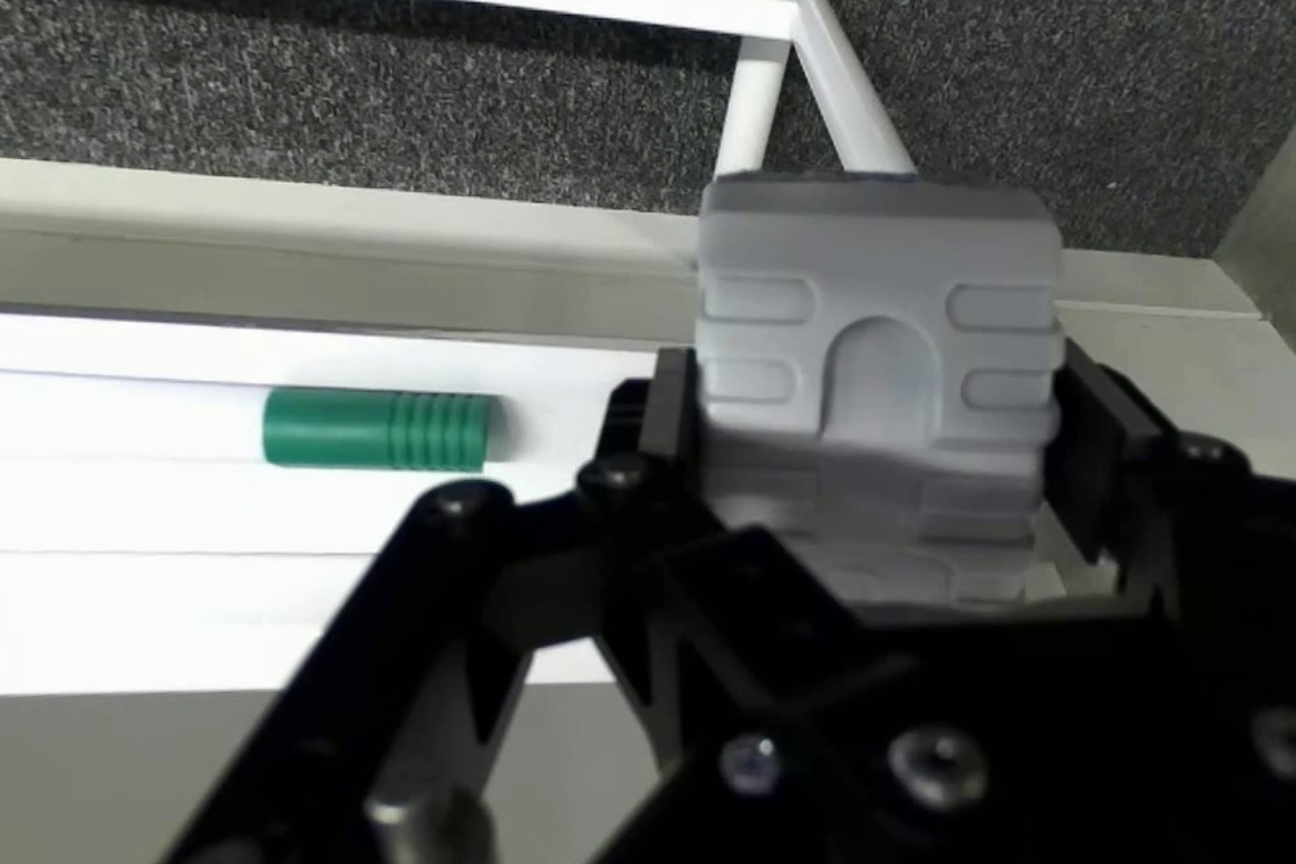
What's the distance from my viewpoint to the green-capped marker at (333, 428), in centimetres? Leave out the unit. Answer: 18.2
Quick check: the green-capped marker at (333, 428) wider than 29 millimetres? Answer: No
